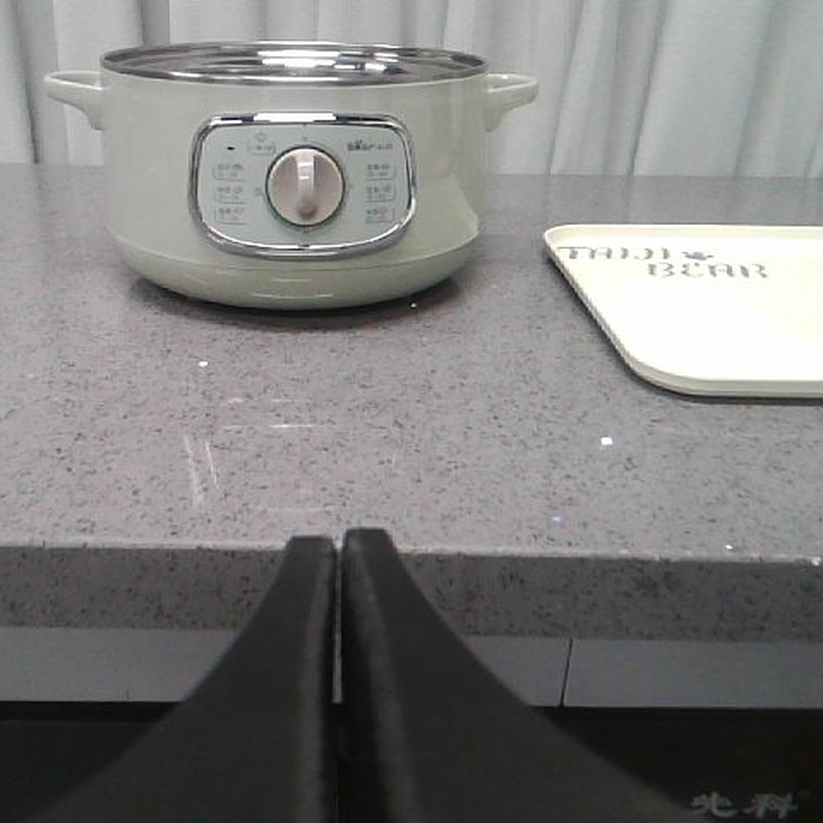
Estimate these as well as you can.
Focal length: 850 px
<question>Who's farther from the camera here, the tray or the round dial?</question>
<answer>tray</answer>
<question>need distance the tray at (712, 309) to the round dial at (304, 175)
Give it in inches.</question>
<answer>10</answer>
